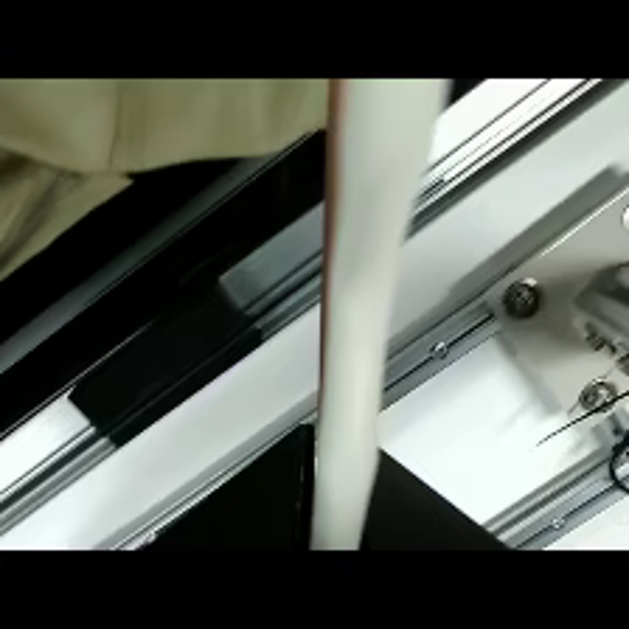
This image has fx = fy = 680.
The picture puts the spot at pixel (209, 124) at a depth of 0.322 meters.
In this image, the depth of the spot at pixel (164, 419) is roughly 0.371 meters.
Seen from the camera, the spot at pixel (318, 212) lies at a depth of 0.348 meters.
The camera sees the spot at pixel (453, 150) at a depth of 0.338 meters.
